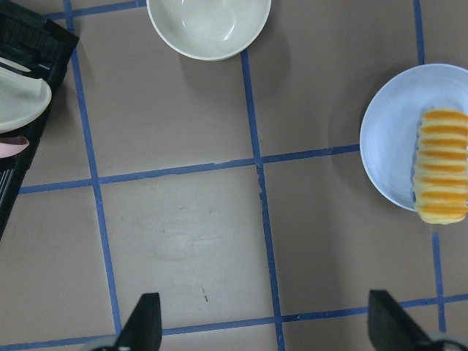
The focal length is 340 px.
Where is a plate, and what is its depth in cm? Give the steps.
Pixel: (425, 88)
Opposite edges: (376, 186), (442, 63)
Apparent size = sqrt((442 - 376)^2 + (186 - 63)^2) = 140 px
True size: about 18.4 cm
Distance = focal length * true size / apparent size = 340 * 18.4 / 140 = 44.7 cm
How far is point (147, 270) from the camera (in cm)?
50.5
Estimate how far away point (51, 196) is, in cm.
49.9
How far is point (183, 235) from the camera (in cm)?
49.9
